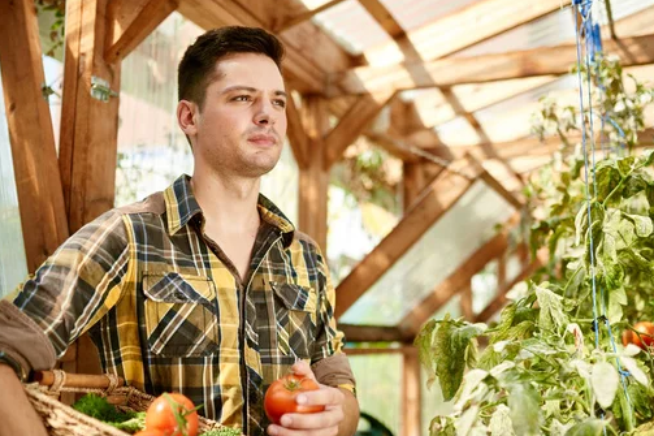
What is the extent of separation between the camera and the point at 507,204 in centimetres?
598

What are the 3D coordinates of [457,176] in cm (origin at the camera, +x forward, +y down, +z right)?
(433, -25, 78)

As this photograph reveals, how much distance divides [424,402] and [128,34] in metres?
4.67

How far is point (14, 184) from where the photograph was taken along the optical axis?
205 centimetres

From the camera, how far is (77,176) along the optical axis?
80.3 inches

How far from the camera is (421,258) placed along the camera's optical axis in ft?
17.3

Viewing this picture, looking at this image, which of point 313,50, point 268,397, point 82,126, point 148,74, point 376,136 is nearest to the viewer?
point 268,397

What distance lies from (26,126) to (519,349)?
141cm

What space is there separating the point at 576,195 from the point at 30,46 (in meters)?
1.86

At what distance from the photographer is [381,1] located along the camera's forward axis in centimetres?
361

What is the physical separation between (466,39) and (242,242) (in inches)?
97.0

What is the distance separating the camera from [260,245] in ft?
5.26

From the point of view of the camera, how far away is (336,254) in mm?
4660

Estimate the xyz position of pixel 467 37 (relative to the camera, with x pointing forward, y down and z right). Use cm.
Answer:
(369, -91, 71)

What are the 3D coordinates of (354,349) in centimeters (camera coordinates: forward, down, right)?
(449, 82, 17)

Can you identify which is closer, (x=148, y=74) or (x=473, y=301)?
(x=148, y=74)

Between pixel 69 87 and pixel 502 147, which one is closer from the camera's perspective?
pixel 69 87

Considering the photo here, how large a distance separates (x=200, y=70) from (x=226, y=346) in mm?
606

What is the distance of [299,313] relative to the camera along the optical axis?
1594 millimetres

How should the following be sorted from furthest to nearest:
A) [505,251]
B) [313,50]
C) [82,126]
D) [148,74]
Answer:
[505,251] → [313,50] → [148,74] → [82,126]

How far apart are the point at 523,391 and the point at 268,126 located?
744 mm

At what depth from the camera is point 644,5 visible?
160 inches

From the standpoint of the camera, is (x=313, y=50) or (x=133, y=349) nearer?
(x=133, y=349)
